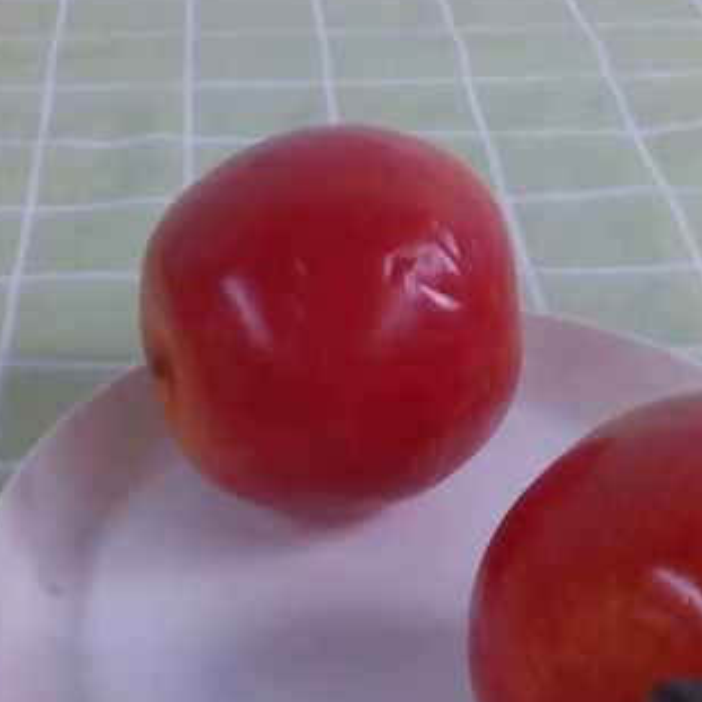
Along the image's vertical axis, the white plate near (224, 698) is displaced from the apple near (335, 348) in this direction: down.
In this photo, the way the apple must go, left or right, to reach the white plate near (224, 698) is left.
